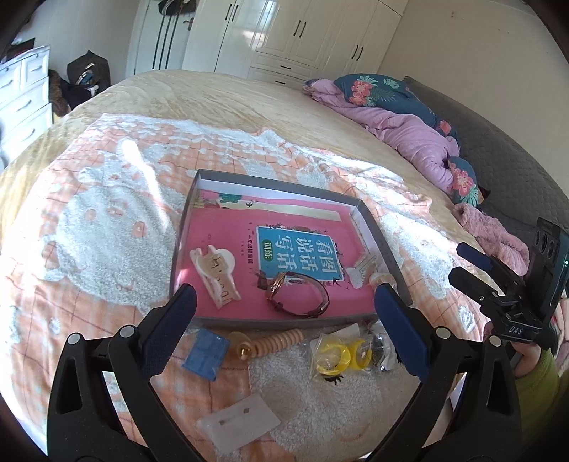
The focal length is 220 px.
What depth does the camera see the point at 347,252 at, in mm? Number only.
342
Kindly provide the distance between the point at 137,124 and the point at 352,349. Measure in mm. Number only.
641
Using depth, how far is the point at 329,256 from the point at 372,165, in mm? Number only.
466
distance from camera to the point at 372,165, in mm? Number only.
651
